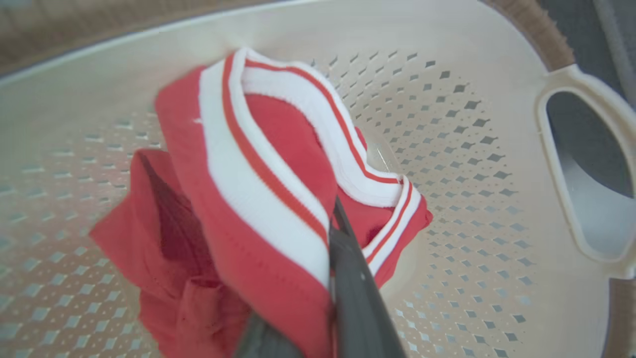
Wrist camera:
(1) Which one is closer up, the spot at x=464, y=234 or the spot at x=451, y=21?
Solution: the spot at x=451, y=21
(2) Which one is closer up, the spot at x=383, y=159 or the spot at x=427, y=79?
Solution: the spot at x=427, y=79
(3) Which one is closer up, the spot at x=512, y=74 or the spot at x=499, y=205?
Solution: the spot at x=512, y=74
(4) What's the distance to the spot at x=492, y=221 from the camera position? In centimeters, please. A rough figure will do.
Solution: around 18 cm
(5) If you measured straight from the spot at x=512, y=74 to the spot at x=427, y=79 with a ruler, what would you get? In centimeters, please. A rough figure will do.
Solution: around 5 cm
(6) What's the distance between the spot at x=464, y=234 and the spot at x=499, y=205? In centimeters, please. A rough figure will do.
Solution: around 4 cm
